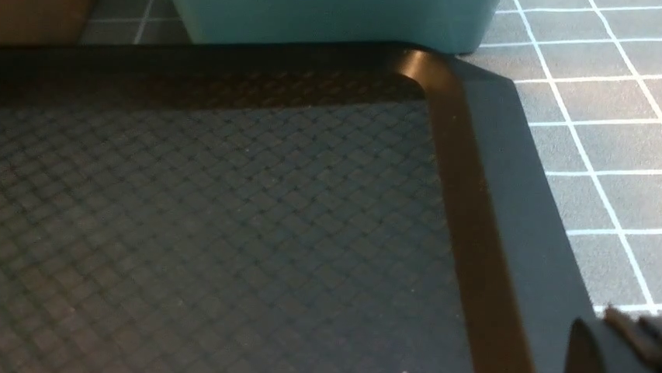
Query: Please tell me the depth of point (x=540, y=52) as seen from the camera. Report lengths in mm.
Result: 418 millimeters.
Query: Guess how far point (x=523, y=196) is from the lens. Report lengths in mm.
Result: 292 millimeters.
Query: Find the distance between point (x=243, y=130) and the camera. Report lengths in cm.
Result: 36.8 centimeters.
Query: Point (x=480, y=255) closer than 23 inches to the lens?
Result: Yes.
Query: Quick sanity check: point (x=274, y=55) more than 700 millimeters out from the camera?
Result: No.
